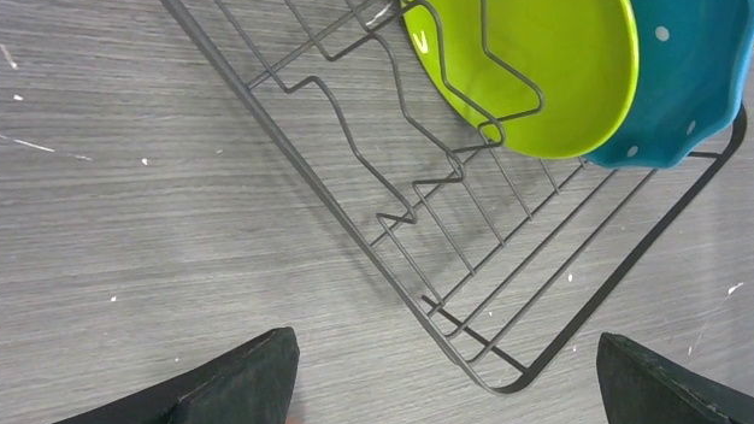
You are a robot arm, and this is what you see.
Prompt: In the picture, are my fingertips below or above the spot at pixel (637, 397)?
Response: above

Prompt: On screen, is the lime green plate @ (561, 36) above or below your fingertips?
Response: above

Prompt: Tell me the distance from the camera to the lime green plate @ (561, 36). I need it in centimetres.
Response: roughly 25.0 centimetres

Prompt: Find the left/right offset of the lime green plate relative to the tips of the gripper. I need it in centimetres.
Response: right by 5.6 centimetres

